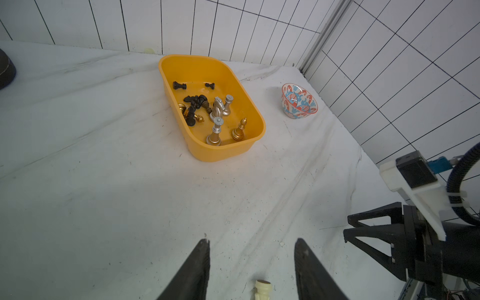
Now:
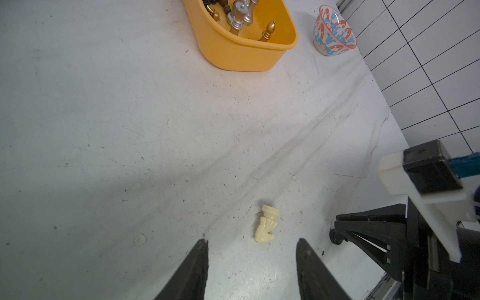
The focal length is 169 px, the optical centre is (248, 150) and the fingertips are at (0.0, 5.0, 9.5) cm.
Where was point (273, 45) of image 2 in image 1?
[246, 141]
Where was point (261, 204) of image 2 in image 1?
[254, 280]
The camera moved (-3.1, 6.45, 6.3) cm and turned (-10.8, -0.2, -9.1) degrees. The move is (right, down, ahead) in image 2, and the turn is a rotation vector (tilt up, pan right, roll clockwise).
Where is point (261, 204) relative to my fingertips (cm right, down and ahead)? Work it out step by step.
Same point in image 1: (254, 280)
Lens distortion: small, but non-square pixels can throw off triangulation
Estimated depth: about 21.9 cm
Right of the camera: about 1.7 cm
Down from the camera: about 6.6 cm
Offset = (right, down, depth) - fingertips = (1.7, 6.6, 21.9) - (0.0, 5.0, 9.5) = (1.7, 1.6, 12.4) cm
Is that point where the fingertips would close? no
